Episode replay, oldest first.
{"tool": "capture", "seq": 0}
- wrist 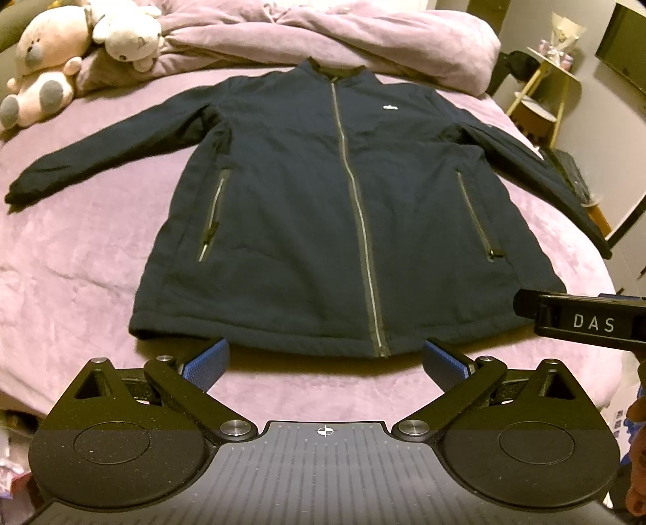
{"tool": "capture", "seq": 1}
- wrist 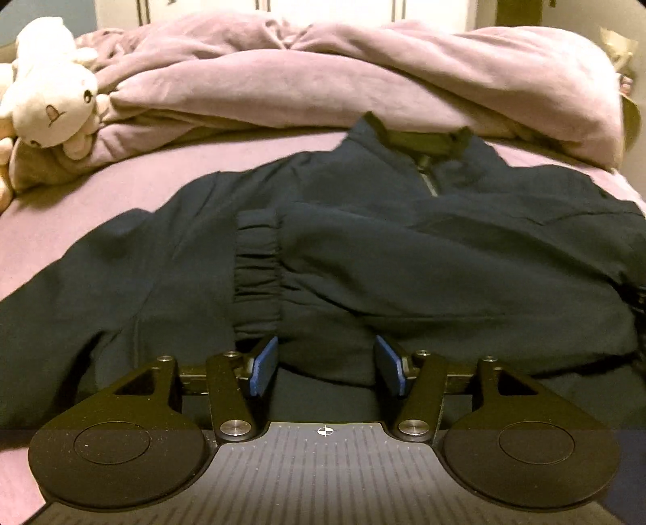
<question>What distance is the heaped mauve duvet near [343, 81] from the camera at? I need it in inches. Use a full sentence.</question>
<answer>The distance from the camera to the heaped mauve duvet near [343, 81] is 14.0 inches.</answer>
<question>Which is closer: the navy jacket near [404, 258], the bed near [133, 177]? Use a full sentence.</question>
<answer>Of the bed near [133, 177] and the navy jacket near [404, 258], the one nearer the lens is the navy jacket.</answer>
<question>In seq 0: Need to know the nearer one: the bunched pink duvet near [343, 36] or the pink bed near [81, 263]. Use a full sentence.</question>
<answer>In the depth comparison of the bunched pink duvet near [343, 36] and the pink bed near [81, 263], the closer one is the pink bed.</answer>
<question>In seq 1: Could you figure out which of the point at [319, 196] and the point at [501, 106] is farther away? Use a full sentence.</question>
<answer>From the camera's viewpoint, the farther of the point at [319, 196] and the point at [501, 106] is the point at [501, 106].</answer>
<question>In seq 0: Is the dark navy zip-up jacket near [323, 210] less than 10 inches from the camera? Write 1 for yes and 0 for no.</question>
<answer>0</answer>
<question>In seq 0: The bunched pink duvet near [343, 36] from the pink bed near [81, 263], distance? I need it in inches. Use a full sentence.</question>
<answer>distance from the bunched pink duvet near [343, 36] to the pink bed near [81, 263] is roughly 31.3 inches</answer>
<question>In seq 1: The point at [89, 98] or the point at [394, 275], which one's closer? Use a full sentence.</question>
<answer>Between the point at [394, 275] and the point at [89, 98], the lens is nearest to the point at [394, 275].</answer>
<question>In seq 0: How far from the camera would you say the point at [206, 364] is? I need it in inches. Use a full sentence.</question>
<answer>Seen from the camera, the point at [206, 364] lies at a depth of 4.2 inches.</answer>
